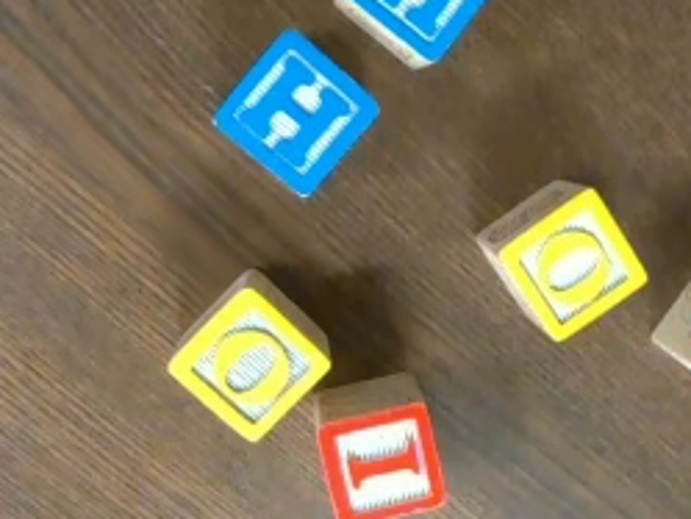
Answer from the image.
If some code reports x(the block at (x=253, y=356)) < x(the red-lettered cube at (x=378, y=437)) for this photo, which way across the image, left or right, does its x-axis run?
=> right
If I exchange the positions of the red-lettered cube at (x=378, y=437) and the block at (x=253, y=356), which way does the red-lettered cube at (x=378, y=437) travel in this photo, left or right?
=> left
